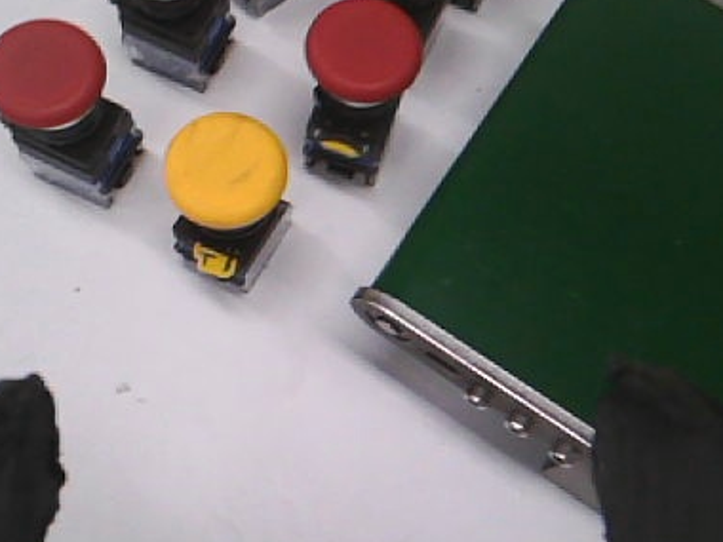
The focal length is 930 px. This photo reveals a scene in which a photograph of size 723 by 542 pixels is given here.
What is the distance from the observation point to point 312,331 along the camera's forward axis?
342 millimetres

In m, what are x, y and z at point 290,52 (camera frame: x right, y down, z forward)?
(-0.029, -0.090, 0.377)

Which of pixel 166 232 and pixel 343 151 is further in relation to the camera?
pixel 166 232

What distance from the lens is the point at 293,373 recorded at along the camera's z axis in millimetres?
337

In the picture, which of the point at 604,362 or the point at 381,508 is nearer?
the point at 604,362

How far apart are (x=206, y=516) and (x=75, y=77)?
0.15 m

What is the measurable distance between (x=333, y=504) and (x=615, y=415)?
21.7 centimetres

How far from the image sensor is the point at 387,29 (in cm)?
29.7

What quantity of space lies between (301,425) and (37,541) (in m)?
0.22

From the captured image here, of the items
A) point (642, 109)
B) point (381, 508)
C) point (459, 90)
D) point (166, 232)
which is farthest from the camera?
point (459, 90)

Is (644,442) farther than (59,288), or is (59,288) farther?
(59,288)

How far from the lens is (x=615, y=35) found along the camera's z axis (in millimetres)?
310

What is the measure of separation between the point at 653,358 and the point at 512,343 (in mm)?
41

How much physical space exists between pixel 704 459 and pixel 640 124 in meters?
0.22

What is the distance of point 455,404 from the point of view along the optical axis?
0.34 meters

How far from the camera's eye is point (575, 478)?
12.17 inches

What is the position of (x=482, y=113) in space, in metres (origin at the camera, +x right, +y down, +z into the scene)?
(0.048, -0.063, 0.374)

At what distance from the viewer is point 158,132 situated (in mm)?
362

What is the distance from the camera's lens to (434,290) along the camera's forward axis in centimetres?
27.8

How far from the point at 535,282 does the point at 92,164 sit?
6.11 inches

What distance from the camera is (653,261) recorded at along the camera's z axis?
0.29 m

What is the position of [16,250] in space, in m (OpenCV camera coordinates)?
(-0.129, -0.008, 0.344)

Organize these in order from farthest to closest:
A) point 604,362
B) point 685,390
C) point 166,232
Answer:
point 166,232 > point 604,362 > point 685,390
